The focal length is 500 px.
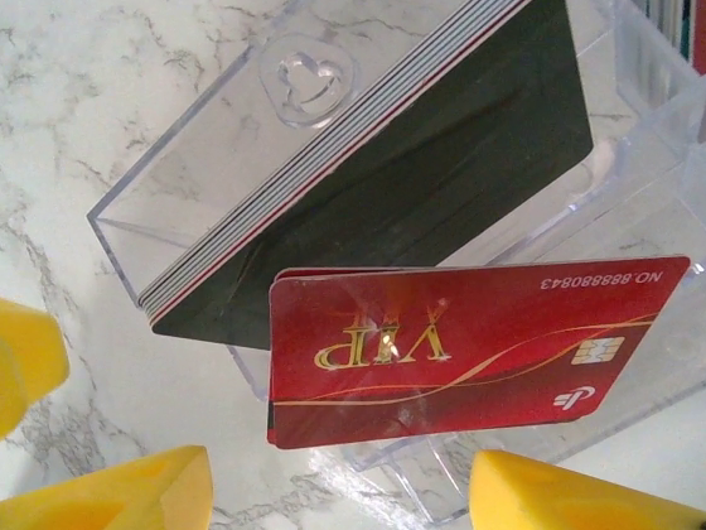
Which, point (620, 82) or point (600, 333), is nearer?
point (600, 333)

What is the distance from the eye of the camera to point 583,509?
7.0cm

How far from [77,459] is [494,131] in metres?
0.244

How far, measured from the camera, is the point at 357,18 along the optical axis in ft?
0.618

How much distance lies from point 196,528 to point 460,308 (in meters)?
0.063

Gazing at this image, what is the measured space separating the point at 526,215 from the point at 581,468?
7.9cm

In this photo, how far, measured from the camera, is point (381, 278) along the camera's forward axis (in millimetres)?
90

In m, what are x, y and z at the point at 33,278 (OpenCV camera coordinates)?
(-0.167, 0.007, 0.252)

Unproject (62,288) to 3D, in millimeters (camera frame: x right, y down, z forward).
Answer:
(-146, 12, 243)

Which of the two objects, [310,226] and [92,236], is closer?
[310,226]

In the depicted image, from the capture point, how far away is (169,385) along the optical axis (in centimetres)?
21.2

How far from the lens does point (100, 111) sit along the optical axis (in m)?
0.240

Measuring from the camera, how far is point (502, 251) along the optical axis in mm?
162

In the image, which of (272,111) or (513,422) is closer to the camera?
(513,422)

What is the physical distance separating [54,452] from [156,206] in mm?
135

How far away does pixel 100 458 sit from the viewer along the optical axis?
0.225 meters

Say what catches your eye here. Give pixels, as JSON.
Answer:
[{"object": "clear stand", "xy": [187, 165]}]

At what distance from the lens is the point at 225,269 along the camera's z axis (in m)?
0.085
